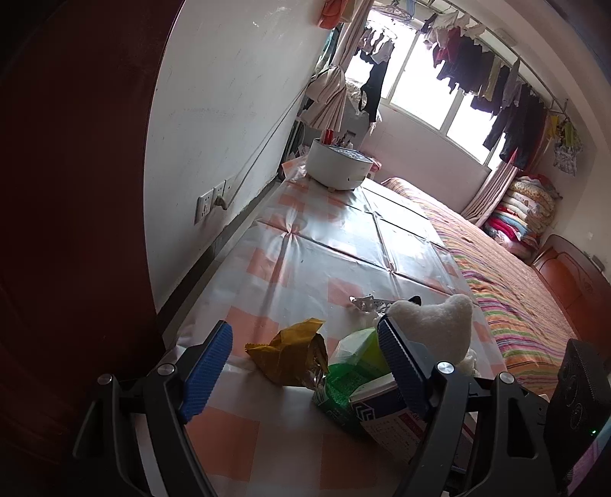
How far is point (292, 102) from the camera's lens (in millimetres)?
1103

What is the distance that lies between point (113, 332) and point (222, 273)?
14.8cm

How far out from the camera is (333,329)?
26.4 cm

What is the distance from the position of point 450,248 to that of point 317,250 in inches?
23.83

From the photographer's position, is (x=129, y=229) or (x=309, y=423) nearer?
(x=129, y=229)

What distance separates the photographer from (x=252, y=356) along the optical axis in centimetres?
19.6

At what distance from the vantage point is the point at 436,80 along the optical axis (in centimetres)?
167.8

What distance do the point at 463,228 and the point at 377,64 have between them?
1.367 metres

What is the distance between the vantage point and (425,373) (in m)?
0.070

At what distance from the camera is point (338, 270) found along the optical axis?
1.184ft

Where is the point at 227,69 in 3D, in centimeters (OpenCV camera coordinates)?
(-17.6, -43.1, 38.0)

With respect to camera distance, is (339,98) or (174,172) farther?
(339,98)

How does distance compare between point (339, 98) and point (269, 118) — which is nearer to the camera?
point (269, 118)

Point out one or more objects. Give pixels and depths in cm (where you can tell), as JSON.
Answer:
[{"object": "white round pot", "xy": [340, 164], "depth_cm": 59.1}, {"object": "green packet", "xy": [350, 363], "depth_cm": 20.0}, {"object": "socket", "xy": [206, 206], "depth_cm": 64.4}, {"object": "striped cover", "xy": [516, 299]}, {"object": "white medicine box", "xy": [382, 412], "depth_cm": 13.5}, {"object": "checked tablecloth", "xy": [305, 244], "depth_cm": 38.1}]

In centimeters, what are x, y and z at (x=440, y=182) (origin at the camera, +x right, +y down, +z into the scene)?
(166.2, -95.2, 242.8)

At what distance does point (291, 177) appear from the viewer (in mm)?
612

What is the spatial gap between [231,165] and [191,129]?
1.078 feet

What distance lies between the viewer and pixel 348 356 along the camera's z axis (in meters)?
0.204
